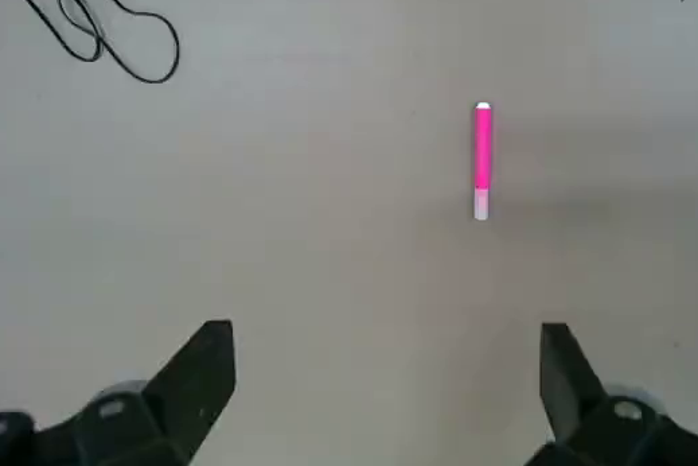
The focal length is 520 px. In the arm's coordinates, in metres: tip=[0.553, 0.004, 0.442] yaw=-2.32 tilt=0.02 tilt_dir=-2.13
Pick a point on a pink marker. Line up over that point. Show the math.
Pink marker: pixel (483, 109)
Going straight down, the gripper lands at: (411, 157)
Gap right in the picture ≈ 0.081 m
Gap up in the picture ≈ 0.054 m
Picture right, in the arm's axes = (cos(yaw), sin(yaw)) = (cos(-2.32), sin(-2.32)) = (-0.681, -0.732)
Picture up, in the arm's axes = (-sin(yaw), cos(yaw)) = (0.732, -0.681)
Move = gap right * picture right + gap up * picture up = 0.081 * (-0.681, -0.732) + 0.054 * (0.732, -0.681) = (-0.016, -0.096) m
Goal = tip + move = (0.553, 0.004) + (-0.016, -0.096) = (0.537, -0.092) m
Length of the move = sqrt((-0.016)^2 + (-0.096)^2) = 0.097 m
Lined up before moving (within 0.02 m)? 0.097 >= 0.02, so no
